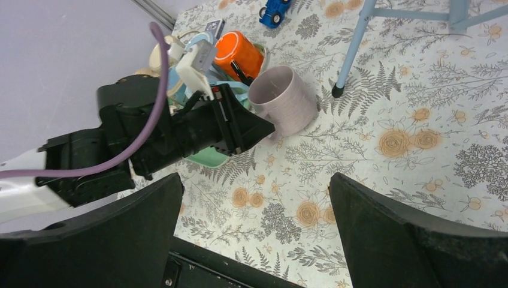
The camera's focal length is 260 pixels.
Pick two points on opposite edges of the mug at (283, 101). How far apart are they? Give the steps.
True size: about 12.0 cm
Opposite edges: (267, 70), (299, 130)
Size in pixels = sqrt((299 - 267)^2 + (130 - 70)^2) = 68 px
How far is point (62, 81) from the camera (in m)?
0.70
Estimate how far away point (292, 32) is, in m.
0.57
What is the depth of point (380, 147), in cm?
39.4
